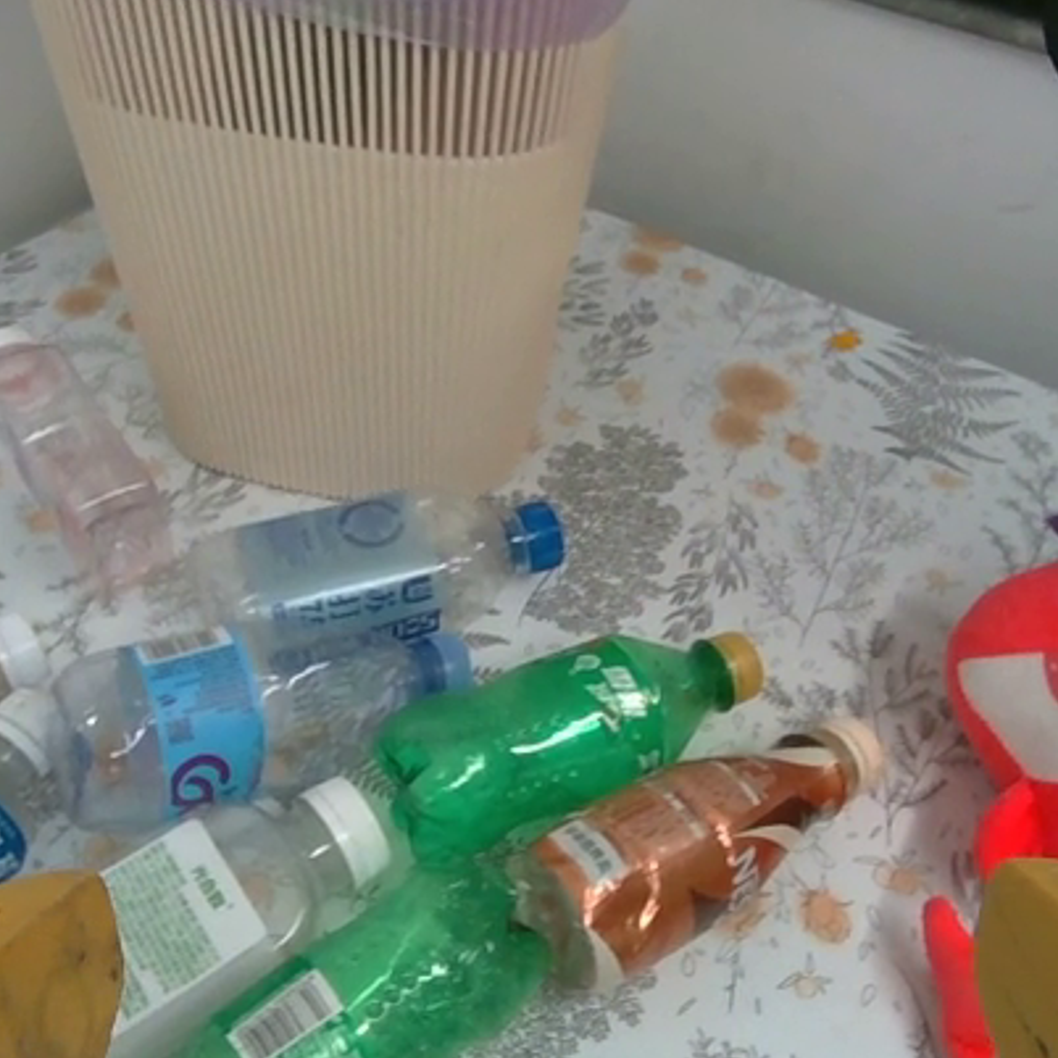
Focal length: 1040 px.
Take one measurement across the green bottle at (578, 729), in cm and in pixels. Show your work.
True span: about 15.9 cm
Edge pixels: (395, 796), (759, 664)
Span in pixels = sqrt((759 - 395)^2 + (796 - 664)^2) = 387 px
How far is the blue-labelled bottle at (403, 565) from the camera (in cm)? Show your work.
True span: about 15.9 cm
Edge pixels: (205, 607), (561, 532)
Span in pixels = sqrt((561 - 205)^2 + (607 - 532)^2) = 364 px
Depth = focal length * true span / span in pixels = 1040 * 15.9 / 364 = 45.4 cm
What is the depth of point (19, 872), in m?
0.385
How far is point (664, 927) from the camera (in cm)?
34.4
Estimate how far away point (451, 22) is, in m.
0.317
